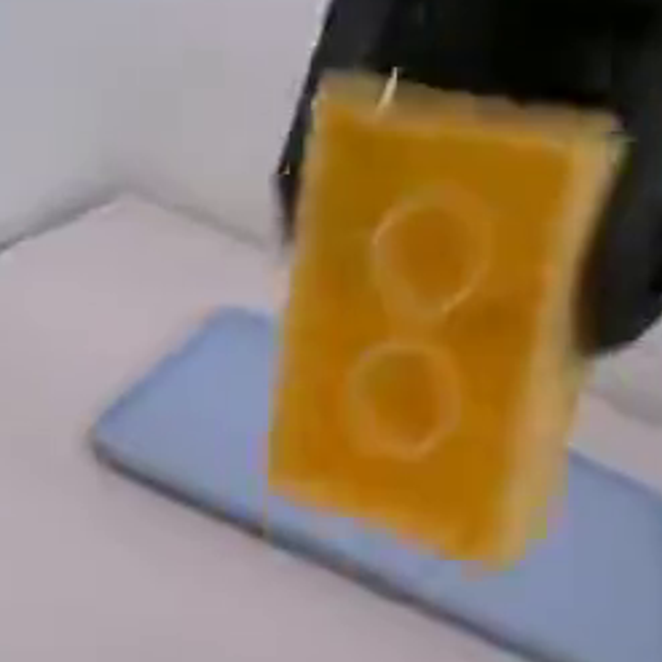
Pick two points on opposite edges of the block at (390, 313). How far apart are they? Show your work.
Real span ≈ 3.1 cm
Opposite edges: (290, 296), (578, 346)
Apparent span = √((578 − 290)² + (346 − 296)²) = 292 px
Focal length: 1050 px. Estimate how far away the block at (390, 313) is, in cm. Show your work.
Distance from the camera = focal length × real span / apparent span = 1050 × 3.1 / 292 = 11.1 cm
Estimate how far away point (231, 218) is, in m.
0.972
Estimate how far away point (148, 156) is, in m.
0.957
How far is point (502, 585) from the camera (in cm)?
62.6
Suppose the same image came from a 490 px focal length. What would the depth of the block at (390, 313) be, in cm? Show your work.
Distance from the camera = focal length × real span / apparent span = 490 × 3.1 / 292 = 5.2 cm
